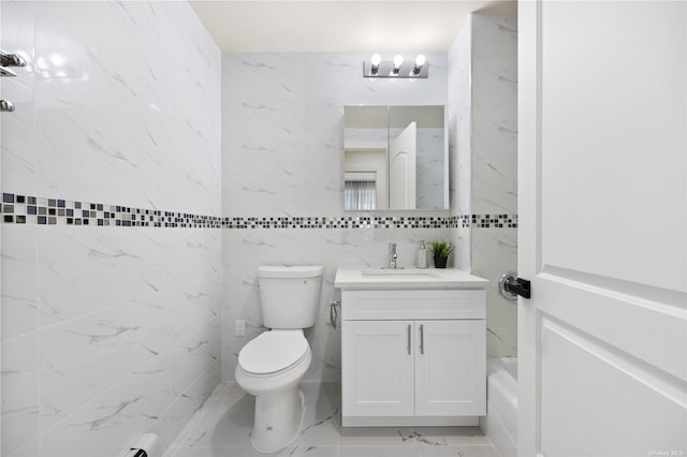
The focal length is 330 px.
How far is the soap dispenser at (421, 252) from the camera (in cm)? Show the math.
Opposite edges: (421, 240), (421, 268)
Real span ≈ 20.2 cm
Span in the image = 268 − 240 = 28 px
Depth = focal length × real span ÷ span in the image = 330 × 20.2 ÷ 28 = 238.1 cm
